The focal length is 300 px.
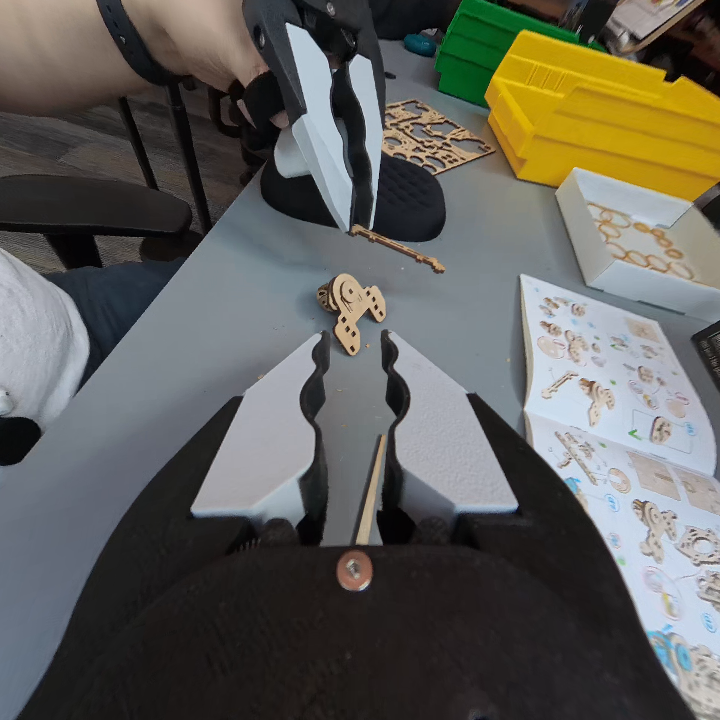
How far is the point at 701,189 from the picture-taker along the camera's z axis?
412 millimetres

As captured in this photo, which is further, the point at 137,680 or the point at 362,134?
the point at 362,134

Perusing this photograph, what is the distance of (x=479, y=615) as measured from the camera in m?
0.045

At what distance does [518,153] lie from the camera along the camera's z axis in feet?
1.239

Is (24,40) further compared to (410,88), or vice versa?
(410,88)

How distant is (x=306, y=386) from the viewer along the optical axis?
9.8cm

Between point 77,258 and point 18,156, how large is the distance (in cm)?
148.3

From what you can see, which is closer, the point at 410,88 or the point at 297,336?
the point at 297,336

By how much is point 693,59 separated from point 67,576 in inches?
142.74

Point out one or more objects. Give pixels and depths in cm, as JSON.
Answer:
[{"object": "green bin", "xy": [467, 66], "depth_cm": 53.1}, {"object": "punched wooden sheet", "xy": [432, 140], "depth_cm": 41.6}, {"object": "chair armrest", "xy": [78, 210], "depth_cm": 37.2}, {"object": "open instruction booklet", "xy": [608, 428], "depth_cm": 21.4}, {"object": "thin wooden stick", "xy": [372, 491], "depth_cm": 16.4}]

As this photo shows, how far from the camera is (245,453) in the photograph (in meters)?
0.075

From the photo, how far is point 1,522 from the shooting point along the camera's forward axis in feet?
0.427

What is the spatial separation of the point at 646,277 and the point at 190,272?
40.1 centimetres

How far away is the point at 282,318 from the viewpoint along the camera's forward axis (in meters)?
0.216

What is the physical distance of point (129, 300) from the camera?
0.332 meters

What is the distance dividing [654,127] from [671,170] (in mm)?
79

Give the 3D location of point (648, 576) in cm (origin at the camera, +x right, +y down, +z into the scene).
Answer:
(15.9, 12.0, 16.7)

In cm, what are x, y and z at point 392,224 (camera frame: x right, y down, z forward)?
(3.0, -12.5, 27.9)
